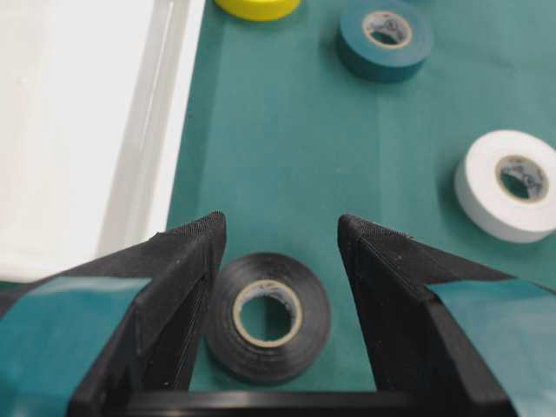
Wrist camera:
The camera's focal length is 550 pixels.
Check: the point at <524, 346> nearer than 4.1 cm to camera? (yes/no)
no
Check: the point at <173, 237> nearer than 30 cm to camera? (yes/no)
yes
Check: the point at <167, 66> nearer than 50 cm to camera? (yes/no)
yes
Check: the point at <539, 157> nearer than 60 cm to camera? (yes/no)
yes
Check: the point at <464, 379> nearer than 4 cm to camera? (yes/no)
no
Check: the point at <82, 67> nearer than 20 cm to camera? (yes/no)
no
